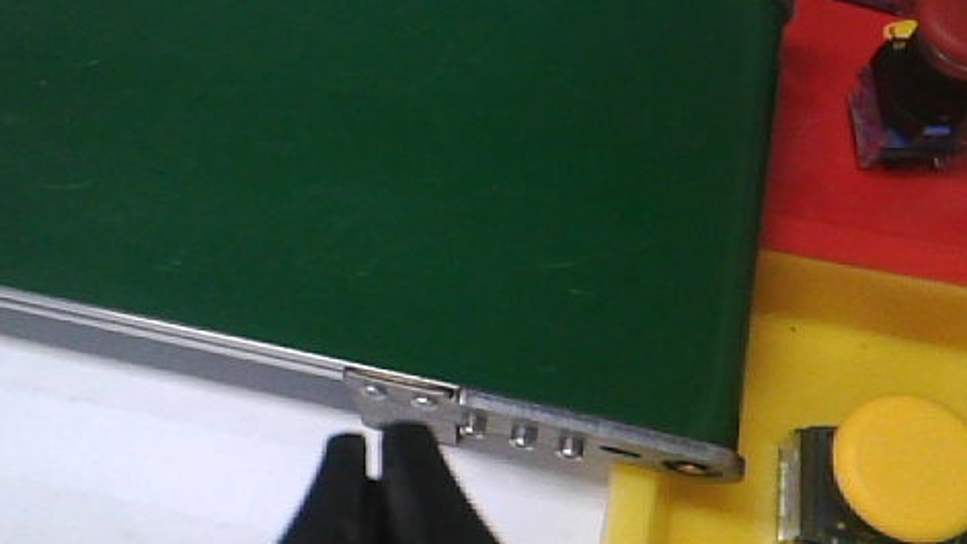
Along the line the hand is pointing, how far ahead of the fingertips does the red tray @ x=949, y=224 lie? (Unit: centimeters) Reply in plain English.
For the fingertips to be even with the red tray @ x=949, y=224, the arm must advance 23.8 cm.
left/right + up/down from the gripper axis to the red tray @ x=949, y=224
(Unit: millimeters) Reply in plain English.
To center the red tray @ x=949, y=224 on the tool axis, the gripper moves 204 mm right and 53 mm down.
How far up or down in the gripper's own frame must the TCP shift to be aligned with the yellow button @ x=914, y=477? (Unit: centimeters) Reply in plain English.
The up/down offset of the yellow button @ x=914, y=477 from the tool axis, in the gripper frame, is 7.6 cm down.
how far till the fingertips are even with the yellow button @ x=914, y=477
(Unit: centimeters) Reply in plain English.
In the gripper's forward direction, the gap from the tips to the yellow button @ x=914, y=477 measures 11.8 cm.
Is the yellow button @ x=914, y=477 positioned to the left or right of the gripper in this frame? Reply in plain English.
The yellow button @ x=914, y=477 lies to the gripper's right.
